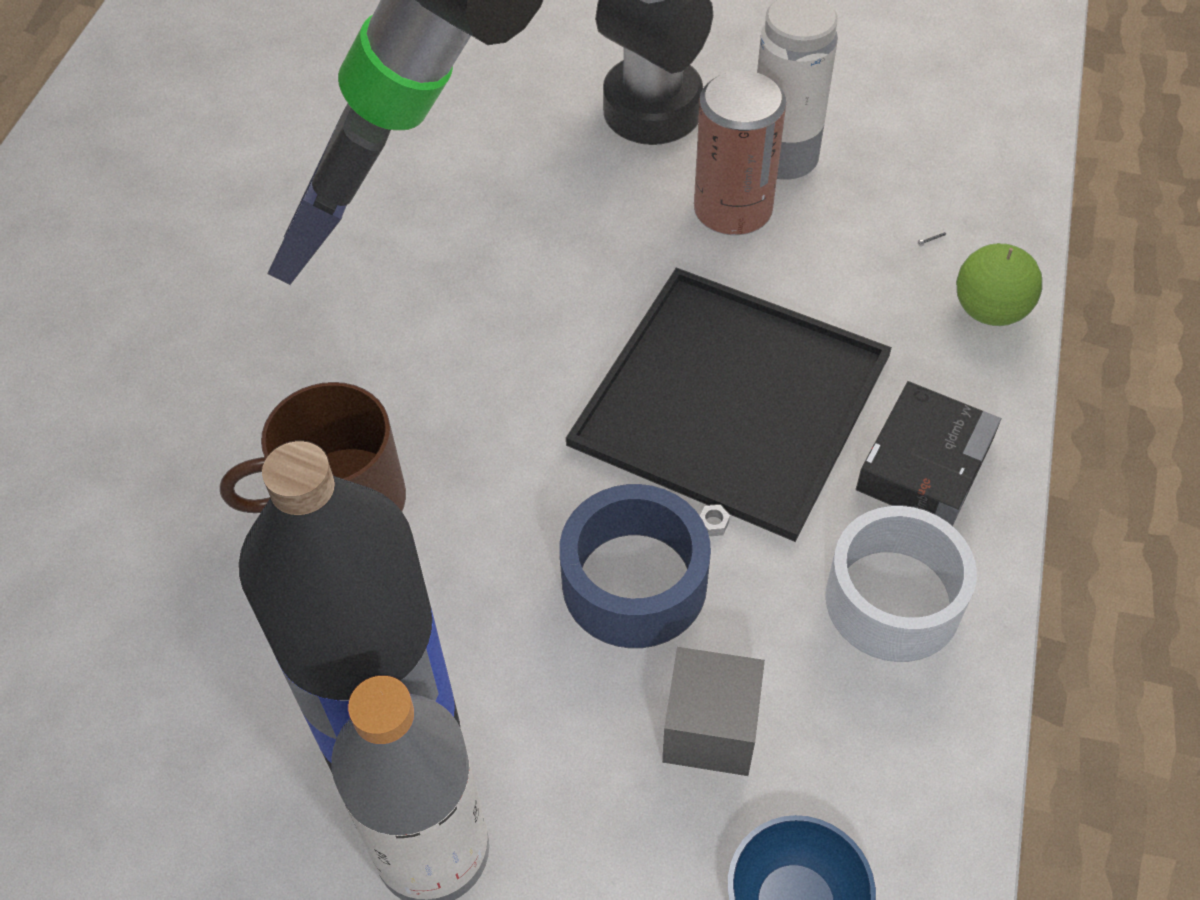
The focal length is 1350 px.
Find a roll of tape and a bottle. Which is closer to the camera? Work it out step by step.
Roll of tape: at (918, 544), depth ≈ 92.3 cm
Bottle: at (411, 791), depth ≈ 67.8 cm
Comparison: 67.8 < 92.3
Answer: bottle
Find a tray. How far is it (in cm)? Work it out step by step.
Location: (731, 402)
Edge pixels: (621, 351), (843, 445)
Apparent span = √((843 - 621)² + (445 - 351)²) = 241 px
Physical span ≈ 18.3 cm
Distance = focal length · physical span / apparent span = 1350 · 18.3 / 241 = 102.5 cm
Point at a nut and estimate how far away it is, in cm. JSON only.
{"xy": [718, 514], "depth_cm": 95.5}
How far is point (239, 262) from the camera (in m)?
1.106
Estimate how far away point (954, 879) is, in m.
0.813
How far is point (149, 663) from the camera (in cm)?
90.2
